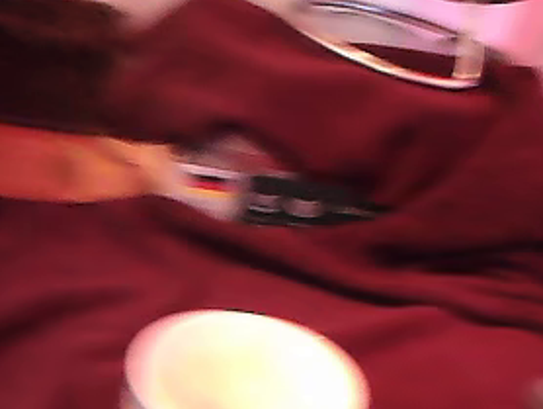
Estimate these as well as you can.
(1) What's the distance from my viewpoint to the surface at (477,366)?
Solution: It's roughly 51.2 centimetres from the lens.
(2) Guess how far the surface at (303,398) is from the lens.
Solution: Roughly 35.7 centimetres.
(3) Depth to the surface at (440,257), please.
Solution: 57.4 centimetres or so.
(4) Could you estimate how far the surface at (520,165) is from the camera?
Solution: Depth: 55.8 centimetres.
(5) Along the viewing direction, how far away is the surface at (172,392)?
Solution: 34.4 centimetres.
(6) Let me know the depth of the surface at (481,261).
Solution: Maybe 58.0 centimetres.
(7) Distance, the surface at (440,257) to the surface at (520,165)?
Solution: roughly 8.0 centimetres
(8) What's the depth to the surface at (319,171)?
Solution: Somewhere near 54.8 centimetres.
